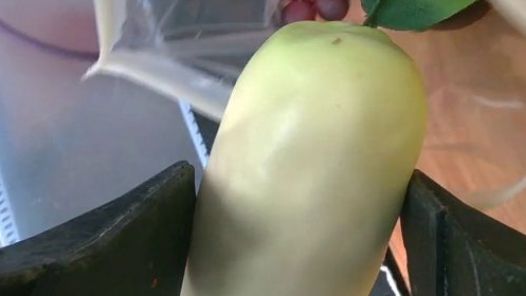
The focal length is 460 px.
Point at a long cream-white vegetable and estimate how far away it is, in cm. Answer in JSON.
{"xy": [312, 159], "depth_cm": 11.1}
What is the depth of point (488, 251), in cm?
7.7
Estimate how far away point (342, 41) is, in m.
0.117
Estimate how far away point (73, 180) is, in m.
0.512
